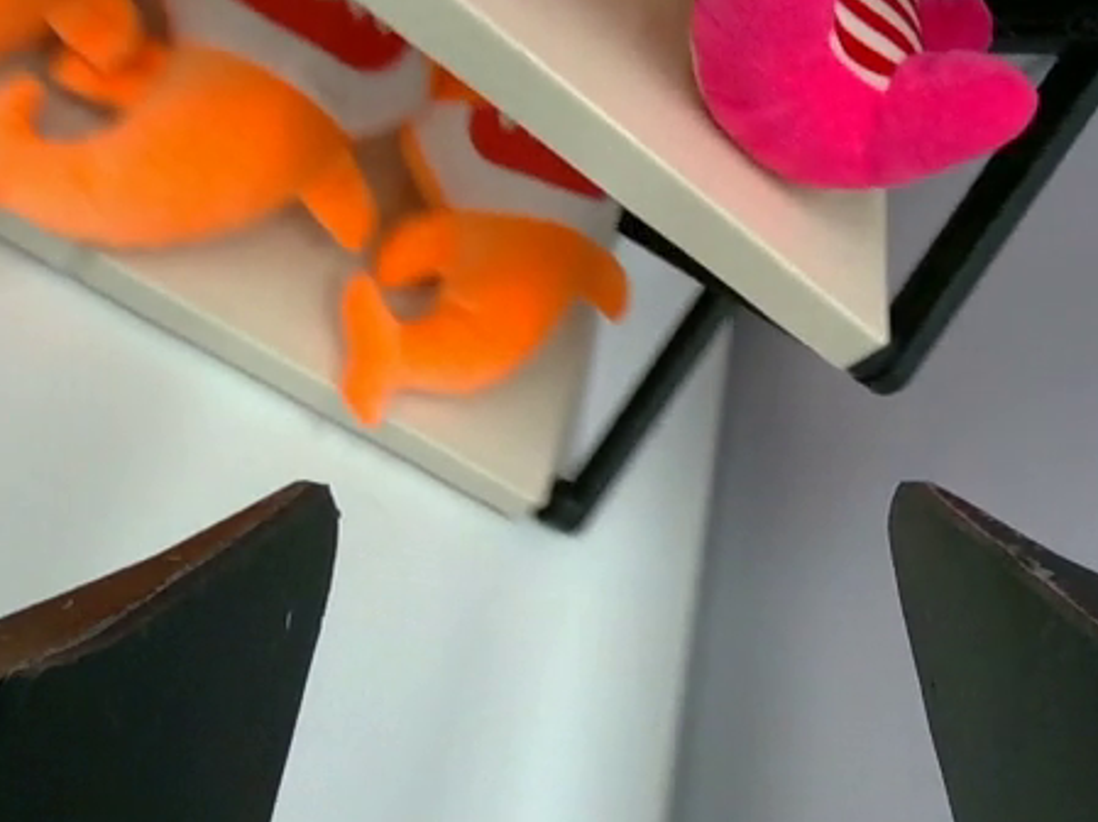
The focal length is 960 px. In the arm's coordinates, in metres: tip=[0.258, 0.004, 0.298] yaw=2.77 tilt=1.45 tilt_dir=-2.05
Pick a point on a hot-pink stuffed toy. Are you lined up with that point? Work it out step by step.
Hot-pink stuffed toy: pixel (849, 77)
Spot straight below the gripper: (101, 748)
Offset right in the image ≈ 0.092 m
Offset up in the image ≈ 0.164 m
Image right, in the arm's axes = (cos(yaw), sin(yaw)) = (cos(2.77), sin(2.77)) = (-0.932, 0.363)
Image up, in the arm's axes = (-sin(yaw), cos(yaw)) = (-0.363, -0.932)
Move = offset right × image right + offset up × image up = 0.092 × (-0.932, 0.363) + 0.164 × (-0.363, -0.932) = (-0.145, -0.119) m
Target = tip + move = (0.258, 0.004) + (-0.145, -0.119) = (0.113, -0.115) m
Distance to move = √((-0.145)² + (-0.119)²) = 0.188 m
Lined up (within 0.02 m)? 0.188 ≥ 0.02, so no
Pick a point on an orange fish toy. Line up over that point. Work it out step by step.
Orange fish toy: pixel (240, 121)
Spot straight below the gripper: (101, 748)
Offset right in the image ≈ -0.030 m, ignoring height (the point only appears right of the landing spot because of the viewpoint)
Offset up in the image ≈ 0.215 m
Image right, in the arm's axes = (cos(yaw), sin(yaw)) = (cos(2.77), sin(2.77)) = (-0.932, 0.363)
Image up, in the arm's axes = (-sin(yaw), cos(yaw)) = (-0.363, -0.932)
Move = offset right × image right + offset up × image up = -0.030 × (-0.932, 0.363) + 0.215 × (-0.363, -0.932) = (-0.050, -0.211) m
Target = tip + move = (0.258, 0.004) + (-0.050, -0.211) = (0.208, -0.207) m
Distance to move = √((-0.050)² + (-0.211)²) = 0.217 m
Lined up before moving (within 0.02 m)? 0.217 ≥ 0.02, so no
